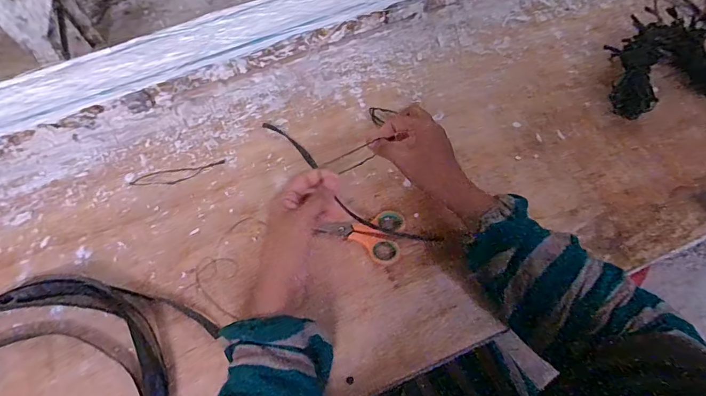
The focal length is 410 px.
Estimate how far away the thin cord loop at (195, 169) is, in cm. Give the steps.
Edges: (131, 179), (224, 163)
Actual span ≈ 12.6 cm
Span in pixels = sqrt((224 - 131)^2 + (179 - 163)^2) = 94 px
Depth = focal length * actual span / span in pixels = 410 * 12.6 / 94 = 55.0 cm
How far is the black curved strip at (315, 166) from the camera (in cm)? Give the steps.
Edges: (262, 123), (436, 241)
Actual span ≈ 26.9 cm
Span in pixels = sqrt((436 - 262)^2 + (241 - 123)^2) = 210 px
Depth = focal length * actual span / span in pixels = 410 * 26.9 / 210 = 52.5 cm
